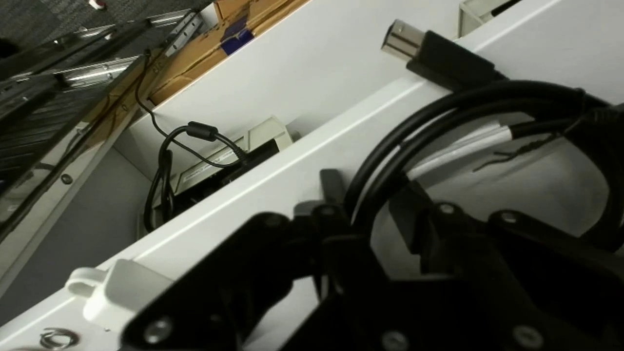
Is the surface at (42, 185) at less than 17 centimeters from the camera? Answer yes or no.
Answer:
No
Is the surface at (214, 257) at less than 14 centimeters from the camera? Answer yes or no.
Answer:
Yes
Is the surface at (199, 107) at less than 100 centimeters from the camera? Answer yes or no.
Answer:
Yes
Is the surface at (482, 132) at less than 40 centimeters from the camera? Answer yes or no.
Answer:
Yes
Is the surface at (147, 264) at less than 30 centimeters from the camera? Answer yes or no.
Answer:
Yes
Is the surface at (17, 31) at less than 300 centimeters from the camera? Answer yes or no.
Answer:
Yes
